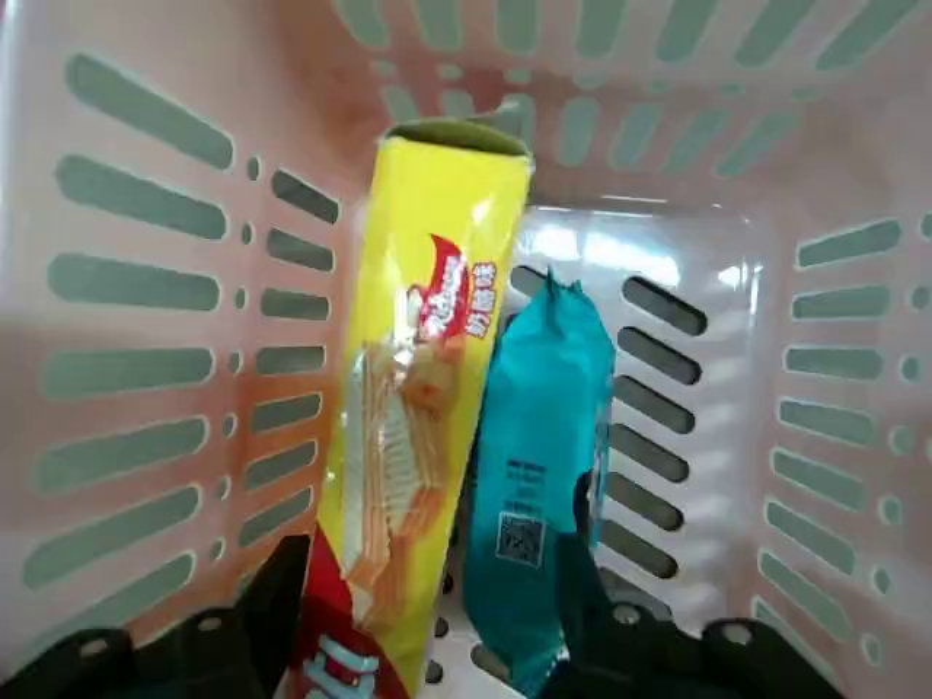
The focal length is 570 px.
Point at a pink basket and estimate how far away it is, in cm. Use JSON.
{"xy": [133, 291], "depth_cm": 10.4}
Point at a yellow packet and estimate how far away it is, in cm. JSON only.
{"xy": [415, 423], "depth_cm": 11.6}
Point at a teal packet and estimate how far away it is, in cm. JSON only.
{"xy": [539, 482], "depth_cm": 16.1}
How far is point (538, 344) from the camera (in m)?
0.162
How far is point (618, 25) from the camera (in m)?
0.112
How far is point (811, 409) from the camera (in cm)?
16.7
